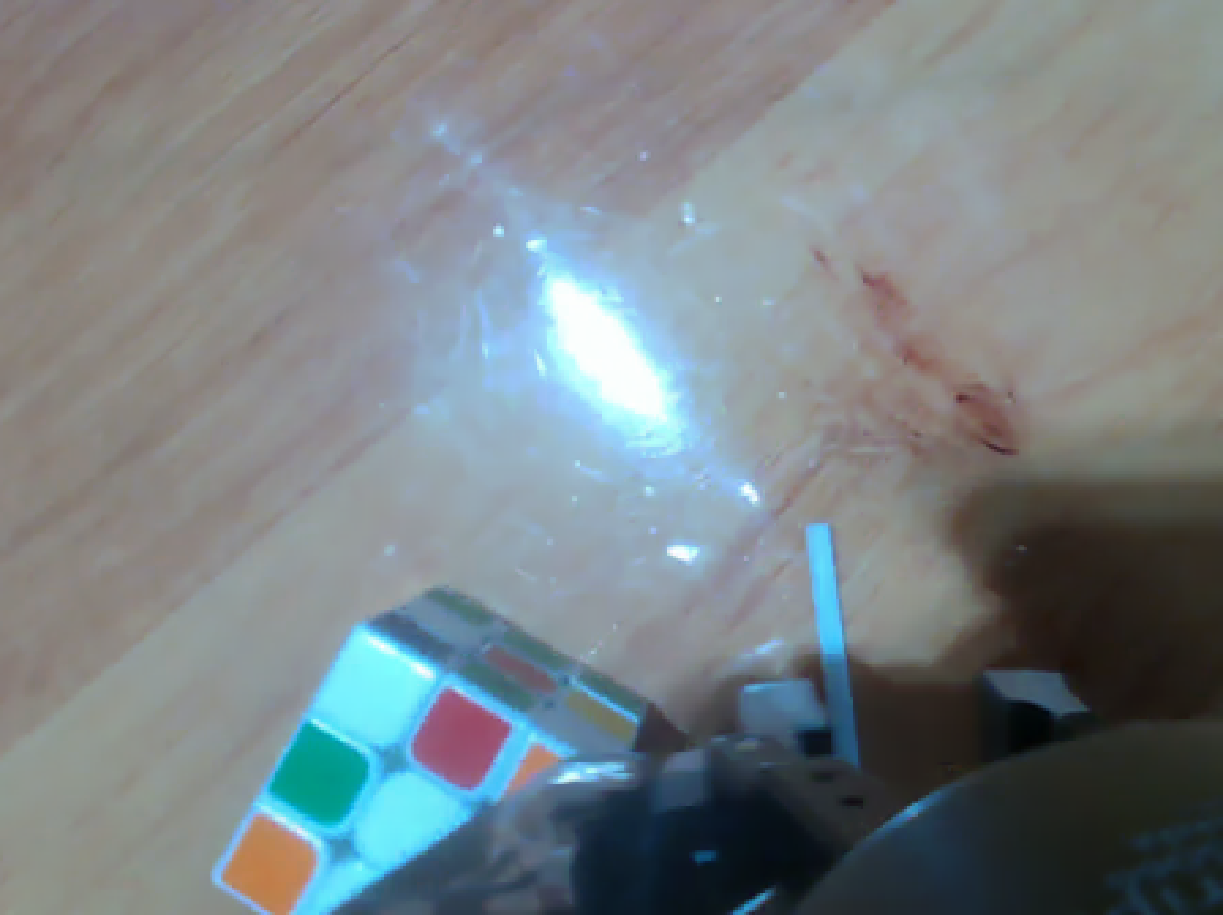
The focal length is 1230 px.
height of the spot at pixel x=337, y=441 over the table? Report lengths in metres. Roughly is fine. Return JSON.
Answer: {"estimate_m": 0.00}
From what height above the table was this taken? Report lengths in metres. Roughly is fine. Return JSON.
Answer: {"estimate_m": 0.31}
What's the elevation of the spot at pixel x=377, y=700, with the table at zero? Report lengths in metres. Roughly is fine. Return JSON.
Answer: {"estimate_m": 0.06}
